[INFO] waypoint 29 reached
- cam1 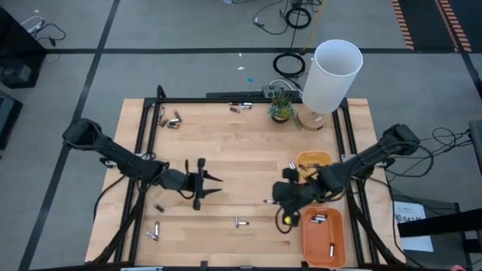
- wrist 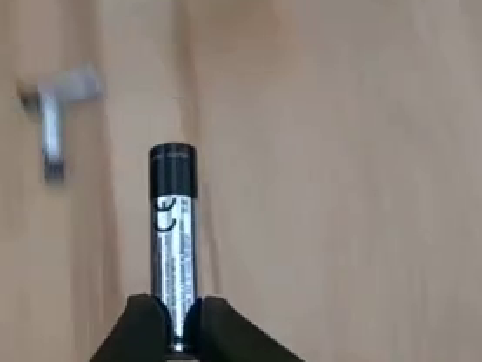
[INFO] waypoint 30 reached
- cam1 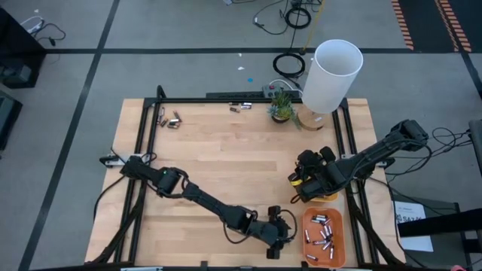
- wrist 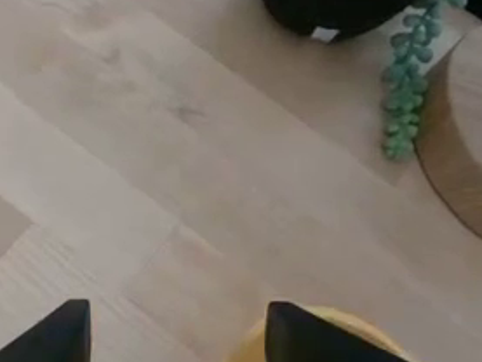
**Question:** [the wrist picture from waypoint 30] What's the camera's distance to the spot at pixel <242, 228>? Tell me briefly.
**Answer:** 27.7 cm, roughly.

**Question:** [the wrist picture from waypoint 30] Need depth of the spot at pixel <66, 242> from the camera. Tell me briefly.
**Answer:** It's 24.2 cm away.

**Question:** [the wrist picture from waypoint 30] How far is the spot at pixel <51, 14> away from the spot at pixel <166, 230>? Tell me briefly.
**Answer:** My estimate is 13.7 cm.

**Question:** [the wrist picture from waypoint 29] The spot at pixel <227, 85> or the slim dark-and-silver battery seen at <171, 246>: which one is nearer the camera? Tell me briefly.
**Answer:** Going with the slim dark-and-silver battery seen at <171, 246>.

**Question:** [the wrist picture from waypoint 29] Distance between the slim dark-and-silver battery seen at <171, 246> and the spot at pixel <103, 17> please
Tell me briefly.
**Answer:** I'd say 23.0 cm.

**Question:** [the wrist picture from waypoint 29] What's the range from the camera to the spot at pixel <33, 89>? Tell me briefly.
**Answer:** Its depth is about 28.6 cm.

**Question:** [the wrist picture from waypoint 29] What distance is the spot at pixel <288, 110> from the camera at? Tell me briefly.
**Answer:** It's roughly 29.3 cm from the lens.

